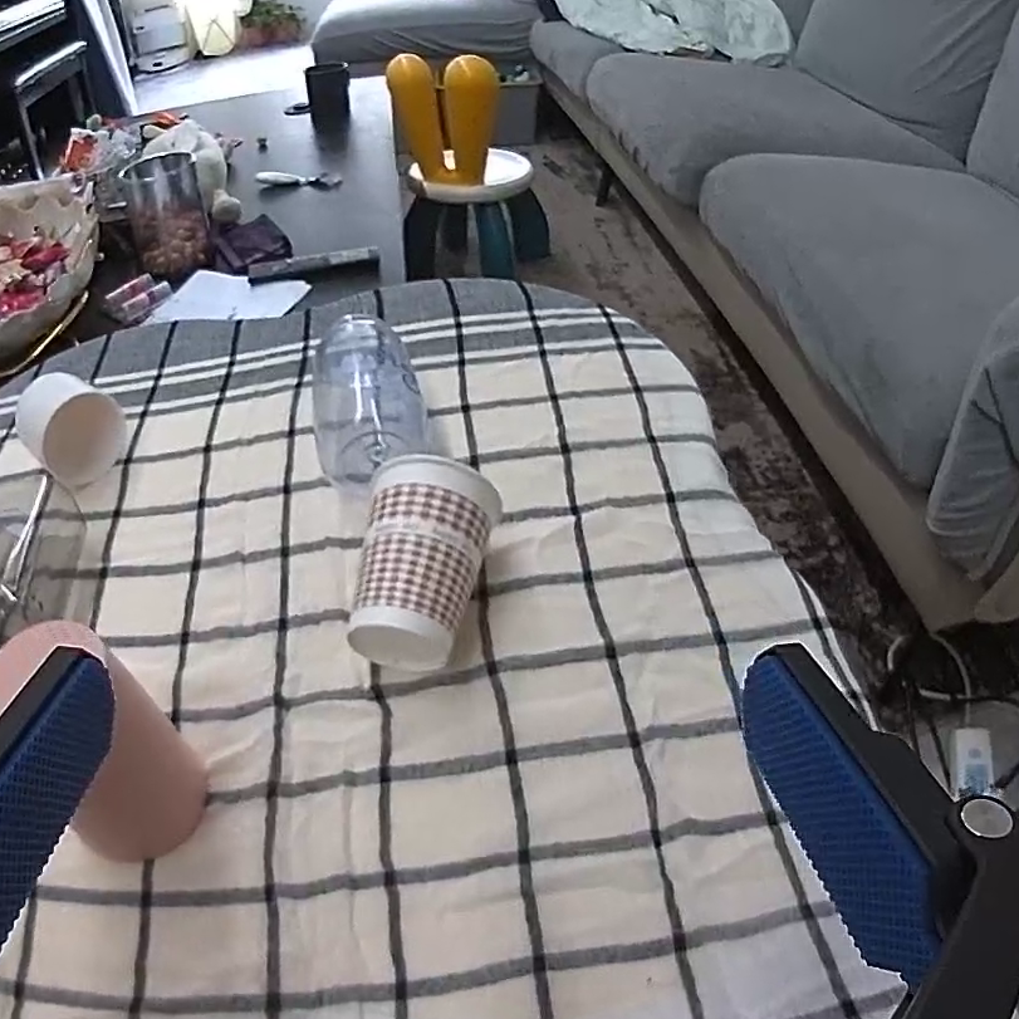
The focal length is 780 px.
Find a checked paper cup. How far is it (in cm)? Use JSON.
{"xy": [432, 514], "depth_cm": 37.9}
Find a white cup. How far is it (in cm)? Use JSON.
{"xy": [70, 424], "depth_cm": 47.8}
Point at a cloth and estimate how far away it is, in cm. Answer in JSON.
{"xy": [489, 929], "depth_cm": 27.3}
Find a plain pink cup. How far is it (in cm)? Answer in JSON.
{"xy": [140, 809], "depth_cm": 28.5}
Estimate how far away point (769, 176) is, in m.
1.043
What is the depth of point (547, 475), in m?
0.480
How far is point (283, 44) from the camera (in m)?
4.242
